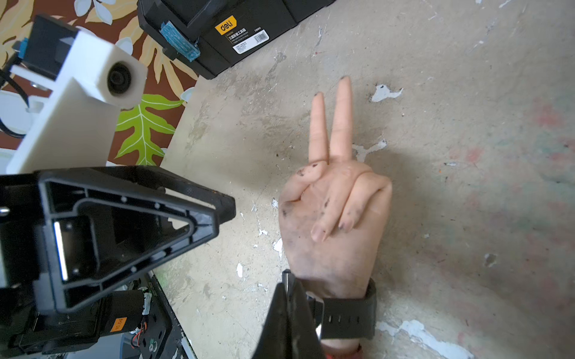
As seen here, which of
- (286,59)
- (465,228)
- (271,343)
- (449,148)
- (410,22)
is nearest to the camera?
(271,343)

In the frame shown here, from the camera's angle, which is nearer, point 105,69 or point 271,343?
point 271,343

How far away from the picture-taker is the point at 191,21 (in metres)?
0.380

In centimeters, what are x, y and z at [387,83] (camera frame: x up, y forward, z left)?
(10.2, 22.9, -11.4)

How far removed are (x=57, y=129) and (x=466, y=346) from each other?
0.286 metres

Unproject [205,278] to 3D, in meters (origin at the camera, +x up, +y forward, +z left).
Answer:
(-0.147, 0.320, 0.128)

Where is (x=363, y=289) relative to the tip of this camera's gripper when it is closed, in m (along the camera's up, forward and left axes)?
(-0.021, 0.046, -0.053)

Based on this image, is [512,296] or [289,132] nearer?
[512,296]

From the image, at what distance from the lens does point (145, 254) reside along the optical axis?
0.110 m

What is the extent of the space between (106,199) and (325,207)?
0.420 feet

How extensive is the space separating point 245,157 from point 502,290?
320mm

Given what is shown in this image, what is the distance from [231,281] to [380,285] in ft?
0.655

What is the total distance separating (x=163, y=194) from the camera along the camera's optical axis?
0.115m

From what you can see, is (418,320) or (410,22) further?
(410,22)

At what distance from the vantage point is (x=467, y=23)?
19.6 centimetres

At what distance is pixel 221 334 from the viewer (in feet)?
0.877

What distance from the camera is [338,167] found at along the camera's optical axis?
161 millimetres

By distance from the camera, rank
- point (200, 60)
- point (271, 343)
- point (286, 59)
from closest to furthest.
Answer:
point (271, 343) < point (286, 59) < point (200, 60)

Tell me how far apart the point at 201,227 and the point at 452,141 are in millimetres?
209

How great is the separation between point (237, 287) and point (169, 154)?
1.441 ft

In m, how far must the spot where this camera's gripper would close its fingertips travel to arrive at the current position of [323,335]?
0.058

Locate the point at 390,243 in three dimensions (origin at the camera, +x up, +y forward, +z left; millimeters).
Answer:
(-54, 181, -93)

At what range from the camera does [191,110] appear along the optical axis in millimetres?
562

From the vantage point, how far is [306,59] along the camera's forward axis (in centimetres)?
32.7

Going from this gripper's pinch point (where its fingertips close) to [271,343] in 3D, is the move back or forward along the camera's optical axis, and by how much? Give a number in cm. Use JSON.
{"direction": "back", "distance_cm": 3.4}

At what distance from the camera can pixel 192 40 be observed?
1.357 feet

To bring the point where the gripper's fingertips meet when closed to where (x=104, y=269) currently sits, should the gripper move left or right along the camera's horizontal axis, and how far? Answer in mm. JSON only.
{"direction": "left", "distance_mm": 98}
